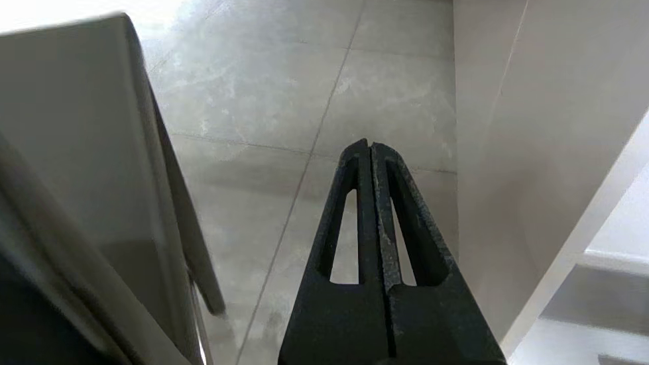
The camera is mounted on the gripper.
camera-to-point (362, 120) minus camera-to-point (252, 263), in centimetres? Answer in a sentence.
From the camera, point (362, 120) is more distant than point (252, 263) by 30.7 centimetres.
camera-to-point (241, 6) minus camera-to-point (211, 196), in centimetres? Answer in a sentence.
From the camera, point (241, 6) is more distant than point (211, 196) by 68.1 centimetres.
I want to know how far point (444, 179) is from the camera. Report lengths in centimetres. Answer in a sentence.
In this image, the depth of point (444, 179) is roughly 96.8 centimetres.
